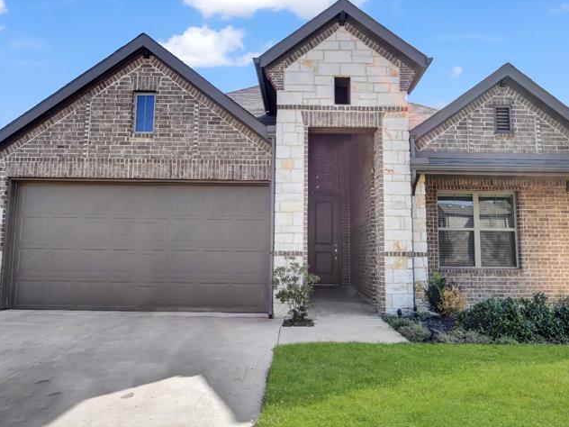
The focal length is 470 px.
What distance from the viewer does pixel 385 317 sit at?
9.06m

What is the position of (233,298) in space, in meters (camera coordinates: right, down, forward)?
(-1.04, 1.75, 9.90)

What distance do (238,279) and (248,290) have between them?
304 mm

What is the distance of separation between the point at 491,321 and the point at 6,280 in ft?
31.3

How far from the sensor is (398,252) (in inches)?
374

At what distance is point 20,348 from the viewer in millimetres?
6925

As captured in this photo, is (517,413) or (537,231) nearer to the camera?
(517,413)

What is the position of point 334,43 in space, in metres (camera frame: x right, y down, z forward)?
(1.08, -3.65, 9.96)

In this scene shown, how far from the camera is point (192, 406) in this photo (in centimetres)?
467

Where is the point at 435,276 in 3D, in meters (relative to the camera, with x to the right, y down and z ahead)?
(3.15, 1.29, 9.77)

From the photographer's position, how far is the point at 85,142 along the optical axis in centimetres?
1013

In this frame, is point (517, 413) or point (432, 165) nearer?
point (517, 413)

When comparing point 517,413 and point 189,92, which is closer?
point 517,413

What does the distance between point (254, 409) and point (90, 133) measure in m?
7.65

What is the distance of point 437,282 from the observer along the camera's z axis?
31.6ft

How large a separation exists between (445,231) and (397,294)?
86.0 inches

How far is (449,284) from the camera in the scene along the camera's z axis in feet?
32.6

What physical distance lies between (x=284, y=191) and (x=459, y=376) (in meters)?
5.26

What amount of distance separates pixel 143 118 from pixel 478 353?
7877mm

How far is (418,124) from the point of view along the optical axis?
11002 mm

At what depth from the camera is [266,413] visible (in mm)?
4352
